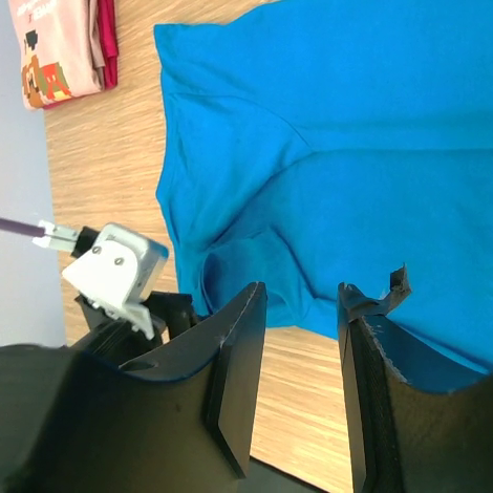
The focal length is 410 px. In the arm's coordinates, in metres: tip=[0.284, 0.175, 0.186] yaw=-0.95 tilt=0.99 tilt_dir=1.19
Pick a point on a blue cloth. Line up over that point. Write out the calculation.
Blue cloth: pixel (449, 133)
Going straight down, the gripper lands at: (459, 250)
Offset right in the image ≈ -0.008 m
Offset up in the image ≈ 0.080 m
Image right, in the arm's axes = (cos(yaw), sin(yaw)) = (cos(-0.95), sin(-0.95)) = (0.582, -0.813)
Image up, in the arm's axes = (-sin(yaw), cos(yaw)) = (0.813, 0.582)
Move = offset right × image right + offset up × image up = -0.008 × (0.582, -0.813) + 0.080 × (0.813, 0.582) = (0.060, 0.053) m
Target = tip + move = (0.284, 0.175) + (0.060, 0.053) = (0.344, 0.228) m
Length of the move = √(0.060² + 0.053²) = 0.080 m
Lined up already (within 0.02 m)? 0.080 ≥ 0.02, so no
